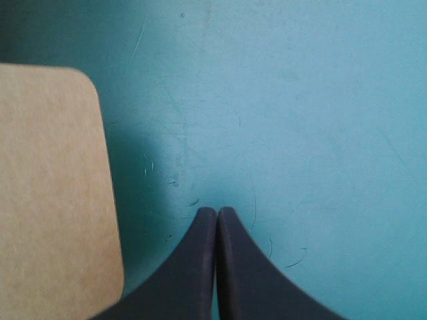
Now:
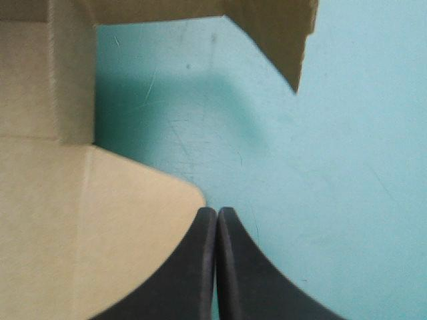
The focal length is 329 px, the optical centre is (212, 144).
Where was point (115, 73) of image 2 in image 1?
[100, 21]
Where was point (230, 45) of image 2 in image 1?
out of view
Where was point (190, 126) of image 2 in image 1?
[184, 82]
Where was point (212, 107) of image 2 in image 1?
[209, 62]
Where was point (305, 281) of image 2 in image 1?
[305, 249]
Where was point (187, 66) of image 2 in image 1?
[182, 14]
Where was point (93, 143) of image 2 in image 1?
hidden
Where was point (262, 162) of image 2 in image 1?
[263, 123]
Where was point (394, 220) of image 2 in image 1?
[403, 187]
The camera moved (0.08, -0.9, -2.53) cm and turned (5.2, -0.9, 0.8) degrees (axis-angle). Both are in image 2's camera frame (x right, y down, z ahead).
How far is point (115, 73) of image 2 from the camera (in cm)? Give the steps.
In image 1: (100, 21)
Lens distortion: small
Corrected for the turn = (100, 21) rotated by (-5.2, 0.9, -0.8) degrees = (107, 56)
Shift in y = 56 − 73 = -17 px
Pixels from centre = 56 − 144 = -88 px
Depth = (focal length × move down − pixels from centre × move ahead) / shift = (329 × (-0.9) − (-88) × (-2.53)) / (-17) = (-296.1 − 222.64) / (-17) = -518.74 / (-17) = 30.5 cm
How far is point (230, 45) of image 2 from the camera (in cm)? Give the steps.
In image 1: out of view, so can't triangulate
Depth ≈ 31.6 cm
